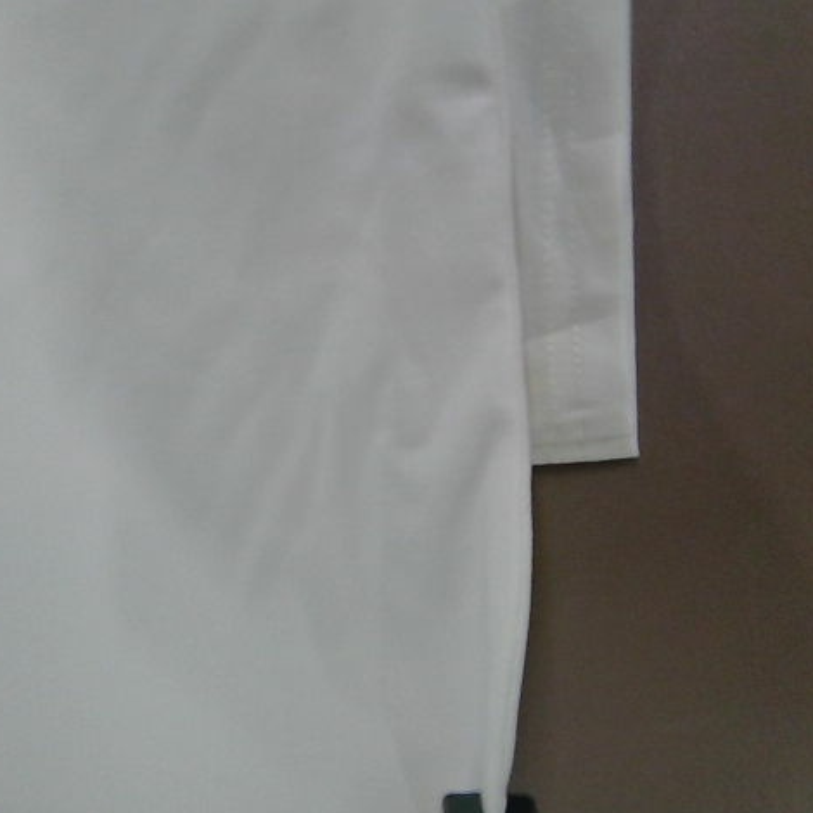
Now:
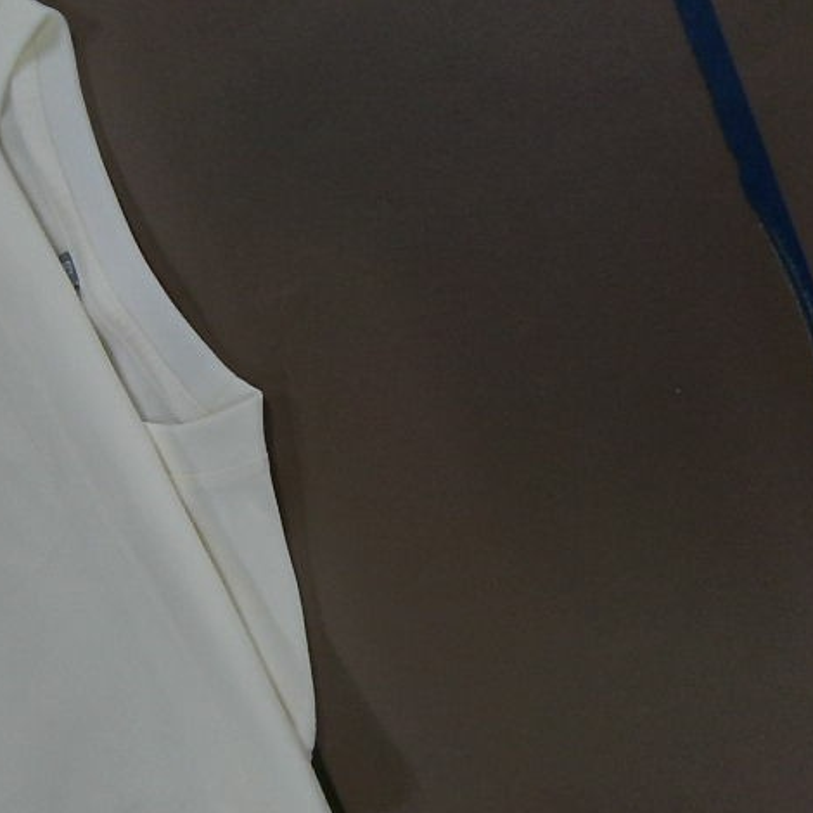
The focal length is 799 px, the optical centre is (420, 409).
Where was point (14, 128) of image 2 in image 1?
out of view
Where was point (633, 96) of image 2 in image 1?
out of view
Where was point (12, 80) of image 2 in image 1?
out of view
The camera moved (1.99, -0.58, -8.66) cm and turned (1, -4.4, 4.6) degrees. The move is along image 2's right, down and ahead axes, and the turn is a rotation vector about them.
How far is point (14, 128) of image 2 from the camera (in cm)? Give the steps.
Same point in image 1: out of view, so can't triangulate
Depth ≈ 31.2 cm
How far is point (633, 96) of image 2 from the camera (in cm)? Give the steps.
Same point in image 1: out of view, so can't triangulate
Depth ≈ 25.3 cm
